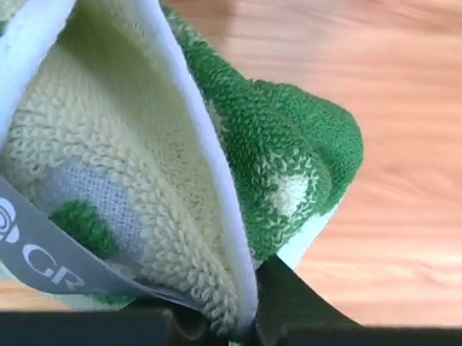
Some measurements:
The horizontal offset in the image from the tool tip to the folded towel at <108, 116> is 2.4 cm left.
